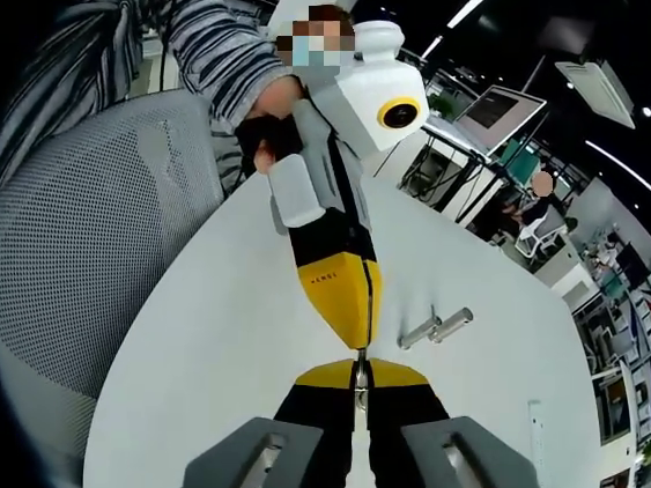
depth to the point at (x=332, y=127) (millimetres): 142
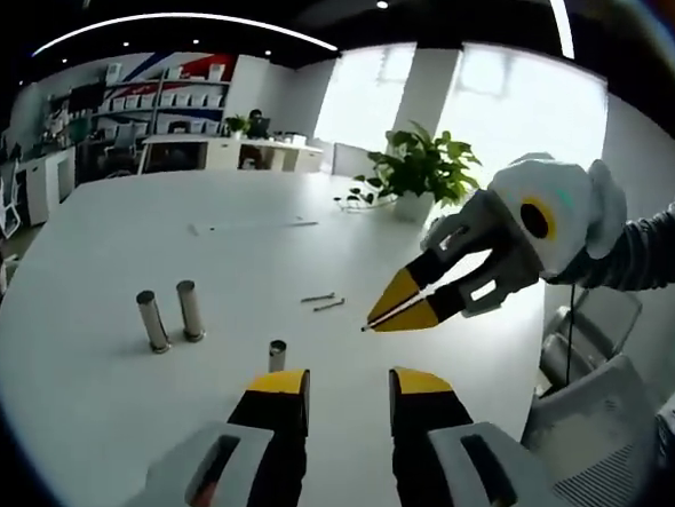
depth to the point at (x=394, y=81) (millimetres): 2755
